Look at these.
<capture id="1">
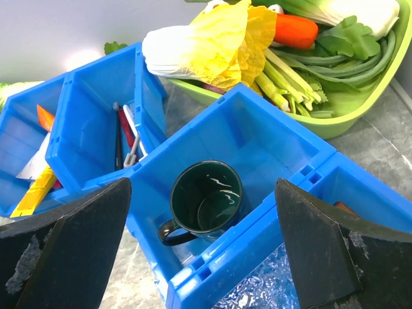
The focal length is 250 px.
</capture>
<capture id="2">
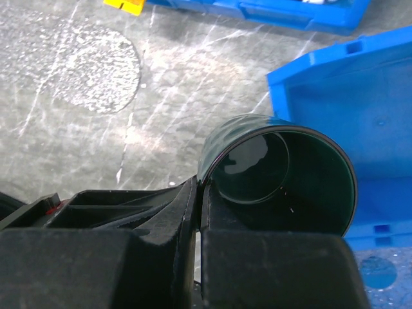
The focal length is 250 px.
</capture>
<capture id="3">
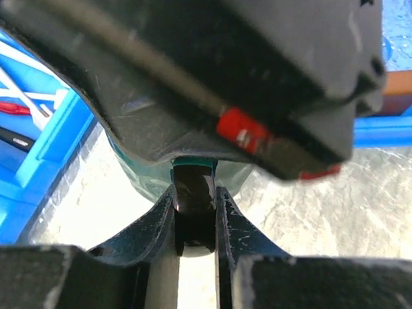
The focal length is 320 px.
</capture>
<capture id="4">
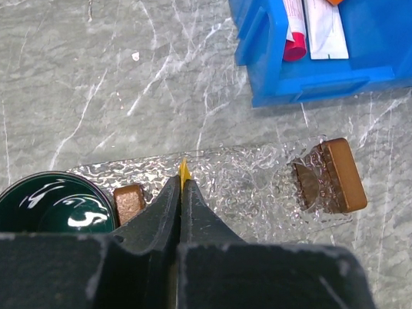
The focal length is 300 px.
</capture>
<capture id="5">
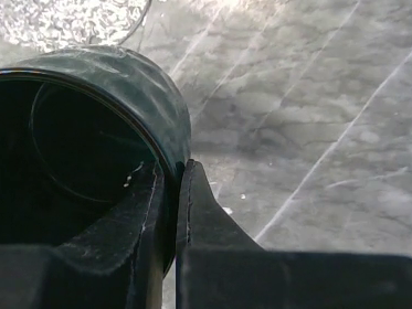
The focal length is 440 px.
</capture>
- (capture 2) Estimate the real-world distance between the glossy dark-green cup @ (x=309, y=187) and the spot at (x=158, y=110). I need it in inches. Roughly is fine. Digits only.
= 9
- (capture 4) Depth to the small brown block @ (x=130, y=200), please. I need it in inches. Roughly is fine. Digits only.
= 8
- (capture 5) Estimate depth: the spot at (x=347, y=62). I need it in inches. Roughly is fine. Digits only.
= 10
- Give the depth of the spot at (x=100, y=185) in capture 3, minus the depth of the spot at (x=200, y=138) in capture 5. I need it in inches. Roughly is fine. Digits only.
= 2
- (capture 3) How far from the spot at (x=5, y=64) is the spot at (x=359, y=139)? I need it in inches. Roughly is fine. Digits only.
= 16
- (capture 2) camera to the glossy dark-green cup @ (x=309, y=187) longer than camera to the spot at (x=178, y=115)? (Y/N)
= N.
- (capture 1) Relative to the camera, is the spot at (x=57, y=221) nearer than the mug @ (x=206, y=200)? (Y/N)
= Y.
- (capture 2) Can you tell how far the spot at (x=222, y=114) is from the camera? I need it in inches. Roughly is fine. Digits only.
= 13
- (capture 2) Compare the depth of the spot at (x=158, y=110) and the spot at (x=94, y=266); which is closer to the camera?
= spot at (x=94, y=266)
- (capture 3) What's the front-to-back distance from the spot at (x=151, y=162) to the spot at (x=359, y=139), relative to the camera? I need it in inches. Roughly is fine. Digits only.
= 6
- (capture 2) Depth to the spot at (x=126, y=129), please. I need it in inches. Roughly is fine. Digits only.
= 15
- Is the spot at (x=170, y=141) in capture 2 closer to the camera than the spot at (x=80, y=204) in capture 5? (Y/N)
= N.
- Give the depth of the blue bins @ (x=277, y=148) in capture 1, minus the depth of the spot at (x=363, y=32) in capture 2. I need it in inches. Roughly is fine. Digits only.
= 3
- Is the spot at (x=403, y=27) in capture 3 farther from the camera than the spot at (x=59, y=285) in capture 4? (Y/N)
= Y.
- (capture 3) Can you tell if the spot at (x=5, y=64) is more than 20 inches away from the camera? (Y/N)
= N.
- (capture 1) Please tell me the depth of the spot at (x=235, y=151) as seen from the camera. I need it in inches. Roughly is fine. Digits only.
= 16
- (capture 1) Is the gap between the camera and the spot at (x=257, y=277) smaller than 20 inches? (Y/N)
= Y.
